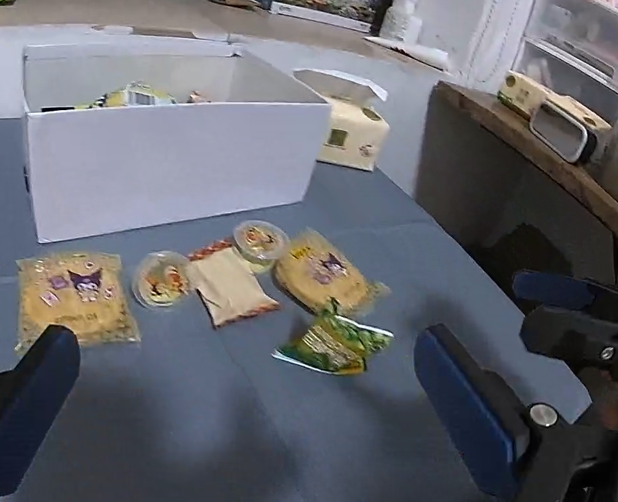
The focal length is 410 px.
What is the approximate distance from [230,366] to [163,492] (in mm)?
102

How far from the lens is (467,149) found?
3.250 feet

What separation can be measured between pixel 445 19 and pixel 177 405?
929 mm

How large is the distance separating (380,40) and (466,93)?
9.45 inches

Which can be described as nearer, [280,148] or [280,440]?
[280,440]

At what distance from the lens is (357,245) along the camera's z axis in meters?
0.427

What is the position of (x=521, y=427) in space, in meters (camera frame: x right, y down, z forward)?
(0.046, 0.038, 0.072)

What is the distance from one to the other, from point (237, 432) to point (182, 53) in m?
0.434

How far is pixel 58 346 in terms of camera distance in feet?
0.287

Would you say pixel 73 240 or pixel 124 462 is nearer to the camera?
pixel 124 462

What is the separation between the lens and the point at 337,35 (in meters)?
0.769

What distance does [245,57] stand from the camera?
1.601 feet

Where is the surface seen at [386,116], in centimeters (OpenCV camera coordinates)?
(15.9, -26.1, 76.9)

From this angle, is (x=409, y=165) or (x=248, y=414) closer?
(x=248, y=414)

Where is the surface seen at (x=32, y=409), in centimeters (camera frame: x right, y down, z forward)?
(-6.1, 3.8, 7.2)

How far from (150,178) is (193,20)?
383 millimetres

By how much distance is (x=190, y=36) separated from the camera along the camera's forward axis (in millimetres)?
487

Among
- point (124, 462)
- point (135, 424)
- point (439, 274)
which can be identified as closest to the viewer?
point (124, 462)

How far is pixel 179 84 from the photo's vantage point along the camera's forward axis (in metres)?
0.472

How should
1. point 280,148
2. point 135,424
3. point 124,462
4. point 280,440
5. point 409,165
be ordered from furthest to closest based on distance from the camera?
1. point 409,165
2. point 280,148
3. point 280,440
4. point 135,424
5. point 124,462

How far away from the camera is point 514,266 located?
52.26 inches

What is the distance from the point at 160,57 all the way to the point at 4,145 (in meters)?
0.221

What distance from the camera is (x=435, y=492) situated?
23.7cm
